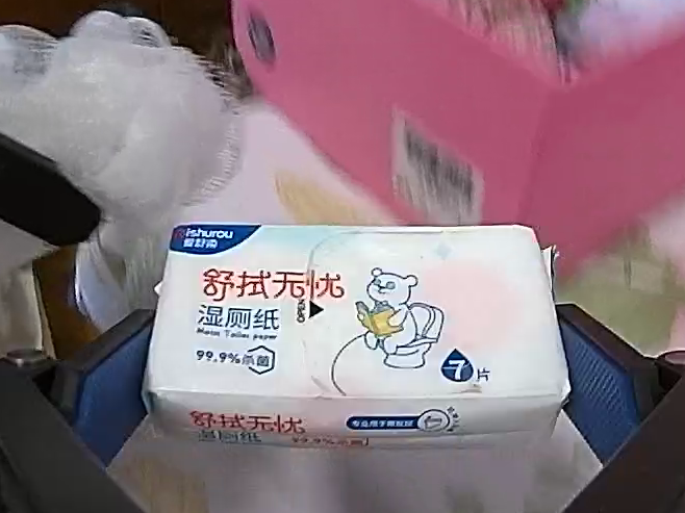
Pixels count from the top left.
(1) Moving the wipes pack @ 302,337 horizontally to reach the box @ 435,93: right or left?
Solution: Right
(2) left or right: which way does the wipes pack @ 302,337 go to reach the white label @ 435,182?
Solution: Right
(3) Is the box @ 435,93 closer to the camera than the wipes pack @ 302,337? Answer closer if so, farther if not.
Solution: Farther
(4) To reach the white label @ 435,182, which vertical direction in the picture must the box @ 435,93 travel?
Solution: Down
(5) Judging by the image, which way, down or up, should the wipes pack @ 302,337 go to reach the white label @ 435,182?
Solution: Up
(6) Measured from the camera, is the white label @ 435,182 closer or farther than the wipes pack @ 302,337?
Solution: Farther
